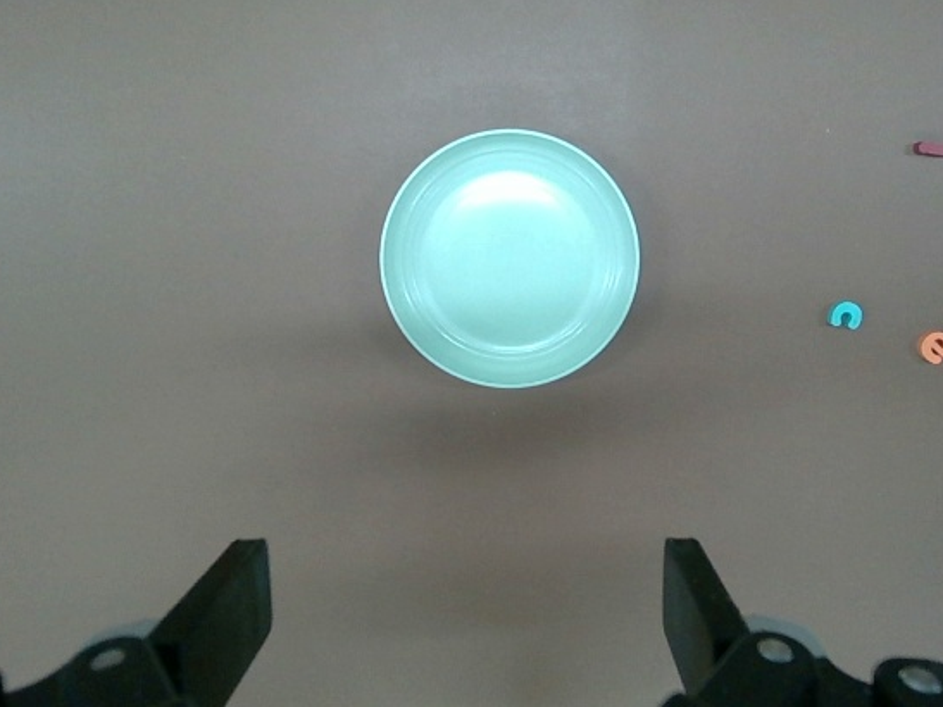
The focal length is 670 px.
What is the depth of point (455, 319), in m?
0.533
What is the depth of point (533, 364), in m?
0.529
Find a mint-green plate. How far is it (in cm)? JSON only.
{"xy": [511, 242], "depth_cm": 52.6}
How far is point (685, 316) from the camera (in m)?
0.541
